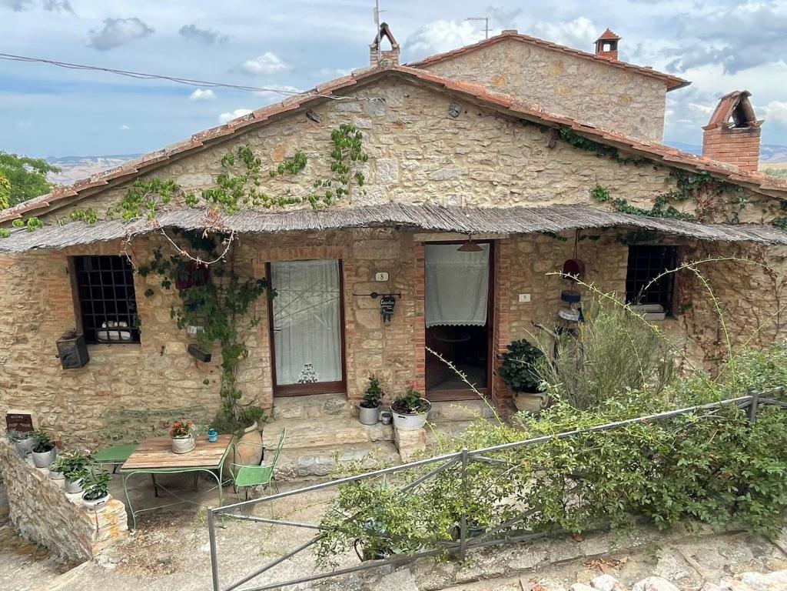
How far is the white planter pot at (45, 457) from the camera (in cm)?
724.2
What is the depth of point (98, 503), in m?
6.100
